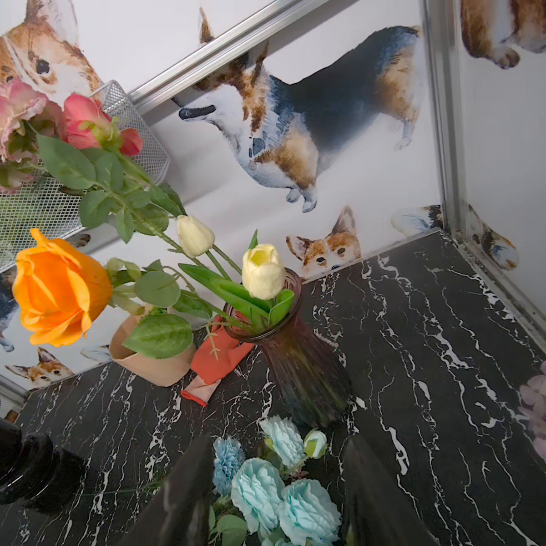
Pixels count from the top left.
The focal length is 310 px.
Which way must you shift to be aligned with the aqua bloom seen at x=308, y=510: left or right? Right.
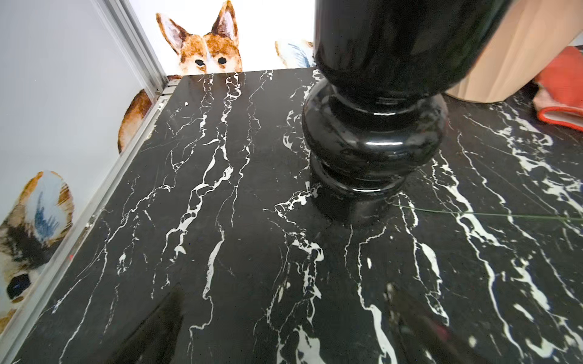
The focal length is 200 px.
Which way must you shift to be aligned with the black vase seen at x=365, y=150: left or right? Right.
